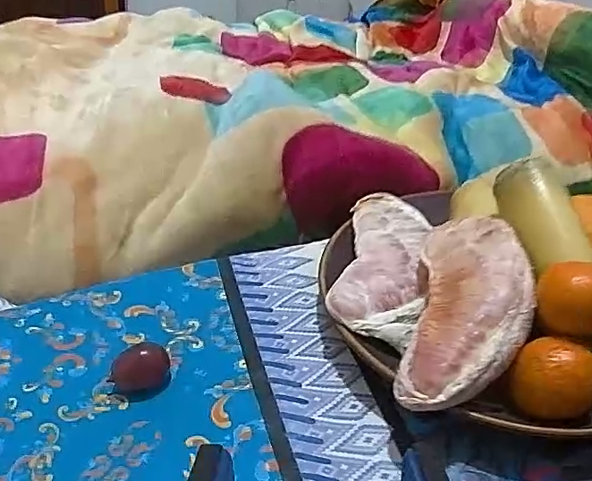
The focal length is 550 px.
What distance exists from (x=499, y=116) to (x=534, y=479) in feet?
1.688

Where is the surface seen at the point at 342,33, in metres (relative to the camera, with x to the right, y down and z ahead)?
(0.087, -0.409, 1.025)

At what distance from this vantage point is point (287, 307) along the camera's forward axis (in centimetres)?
27.0

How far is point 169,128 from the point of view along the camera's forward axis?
51.6 cm

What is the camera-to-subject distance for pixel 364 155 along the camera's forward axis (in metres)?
0.463

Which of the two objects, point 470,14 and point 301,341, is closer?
point 301,341

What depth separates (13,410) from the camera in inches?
8.34

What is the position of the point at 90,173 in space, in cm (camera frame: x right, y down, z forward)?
(-18.2, -6.3, 46.5)

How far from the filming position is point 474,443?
7.80 inches

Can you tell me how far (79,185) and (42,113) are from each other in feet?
0.446

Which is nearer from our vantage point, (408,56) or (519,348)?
(519,348)

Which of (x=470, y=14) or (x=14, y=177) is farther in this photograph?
(x=470, y=14)

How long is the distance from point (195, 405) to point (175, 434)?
0.054 feet

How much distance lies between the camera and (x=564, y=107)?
628 mm

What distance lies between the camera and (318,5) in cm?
162.8

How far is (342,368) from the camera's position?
0.235 metres

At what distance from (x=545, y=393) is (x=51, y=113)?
0.527 m

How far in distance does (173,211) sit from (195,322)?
205 mm

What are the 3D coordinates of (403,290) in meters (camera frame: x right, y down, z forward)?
(0.048, 0.022, 0.240)

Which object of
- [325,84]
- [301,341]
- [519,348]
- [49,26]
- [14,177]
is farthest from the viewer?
[49,26]

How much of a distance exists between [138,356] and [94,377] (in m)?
0.029

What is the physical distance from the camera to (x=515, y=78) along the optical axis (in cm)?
76.0

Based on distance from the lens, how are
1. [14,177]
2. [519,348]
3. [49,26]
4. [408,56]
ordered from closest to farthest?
[519,348] < [14,177] < [49,26] < [408,56]
